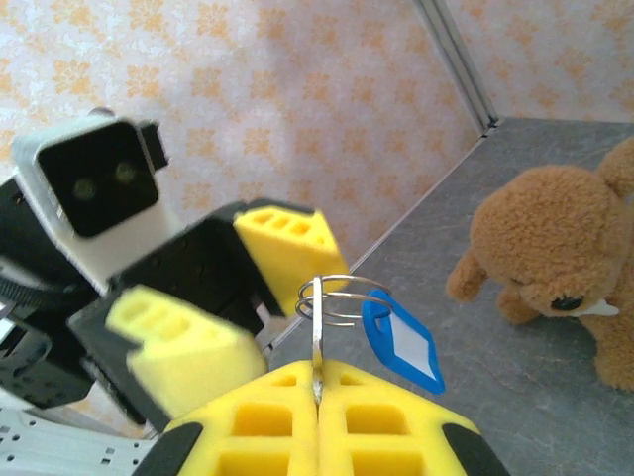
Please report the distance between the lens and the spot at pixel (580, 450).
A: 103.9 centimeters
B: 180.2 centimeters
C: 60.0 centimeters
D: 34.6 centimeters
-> D
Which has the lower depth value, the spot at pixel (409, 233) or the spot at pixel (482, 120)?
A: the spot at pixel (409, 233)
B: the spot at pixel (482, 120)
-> A
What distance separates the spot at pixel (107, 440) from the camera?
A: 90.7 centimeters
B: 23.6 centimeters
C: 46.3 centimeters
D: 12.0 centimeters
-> C
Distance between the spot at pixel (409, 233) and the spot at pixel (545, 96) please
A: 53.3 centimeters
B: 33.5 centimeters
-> B
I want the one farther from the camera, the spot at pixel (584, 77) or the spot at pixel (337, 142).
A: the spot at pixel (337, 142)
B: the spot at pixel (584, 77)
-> A
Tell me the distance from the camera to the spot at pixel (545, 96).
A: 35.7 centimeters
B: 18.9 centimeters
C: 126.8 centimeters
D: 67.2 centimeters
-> D
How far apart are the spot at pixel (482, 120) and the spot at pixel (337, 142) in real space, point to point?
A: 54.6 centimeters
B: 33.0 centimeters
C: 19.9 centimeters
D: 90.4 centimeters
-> B
